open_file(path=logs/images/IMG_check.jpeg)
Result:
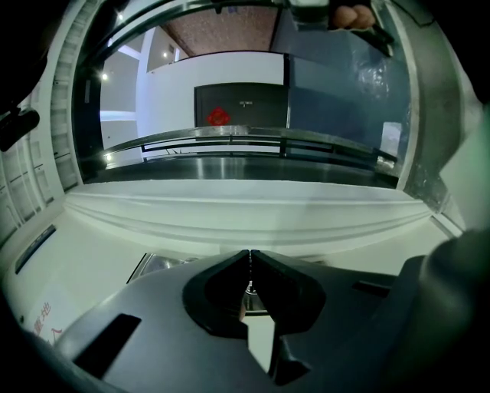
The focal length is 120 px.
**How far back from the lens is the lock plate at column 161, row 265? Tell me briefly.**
It's 148 mm away.

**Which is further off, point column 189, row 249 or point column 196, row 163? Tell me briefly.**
My answer is point column 196, row 163.

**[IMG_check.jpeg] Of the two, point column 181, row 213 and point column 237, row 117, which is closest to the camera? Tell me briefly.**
point column 181, row 213

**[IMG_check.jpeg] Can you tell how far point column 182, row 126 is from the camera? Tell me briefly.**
I'd say 2690 mm.

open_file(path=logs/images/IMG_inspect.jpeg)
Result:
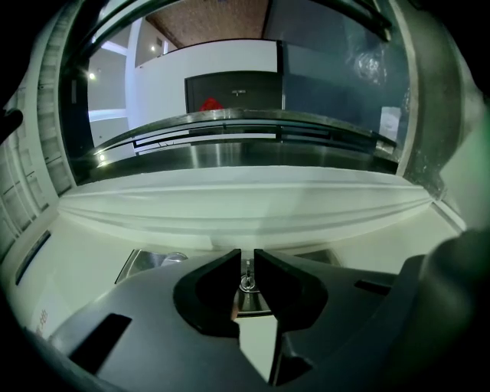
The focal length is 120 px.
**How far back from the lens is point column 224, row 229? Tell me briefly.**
Close to 158 mm.

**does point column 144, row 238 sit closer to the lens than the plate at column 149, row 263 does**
No.

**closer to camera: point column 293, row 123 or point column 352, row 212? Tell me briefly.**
Going with point column 352, row 212.

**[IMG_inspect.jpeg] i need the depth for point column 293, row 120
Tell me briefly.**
378 mm, roughly.

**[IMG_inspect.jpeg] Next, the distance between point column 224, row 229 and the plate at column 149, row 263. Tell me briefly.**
Around 127 mm.

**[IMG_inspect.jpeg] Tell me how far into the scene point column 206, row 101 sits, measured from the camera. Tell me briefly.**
The camera is 2345 mm from point column 206, row 101.

